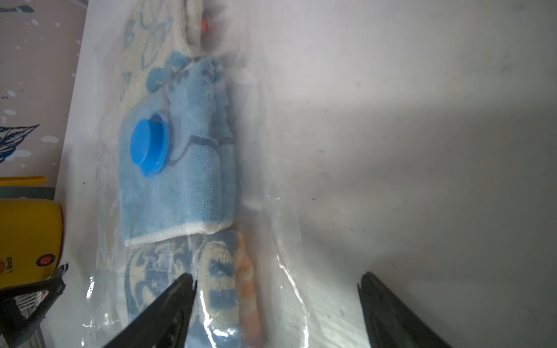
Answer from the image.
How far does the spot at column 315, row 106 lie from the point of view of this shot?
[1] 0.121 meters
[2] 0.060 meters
1
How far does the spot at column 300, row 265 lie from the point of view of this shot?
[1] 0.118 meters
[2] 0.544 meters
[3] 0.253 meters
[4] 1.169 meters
1
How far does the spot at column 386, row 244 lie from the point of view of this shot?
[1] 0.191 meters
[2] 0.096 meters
2
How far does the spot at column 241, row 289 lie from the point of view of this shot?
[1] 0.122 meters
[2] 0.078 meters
1
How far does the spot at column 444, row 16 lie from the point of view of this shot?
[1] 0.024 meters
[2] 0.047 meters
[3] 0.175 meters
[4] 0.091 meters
4
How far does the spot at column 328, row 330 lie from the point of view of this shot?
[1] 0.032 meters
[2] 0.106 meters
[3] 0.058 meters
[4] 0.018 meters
2
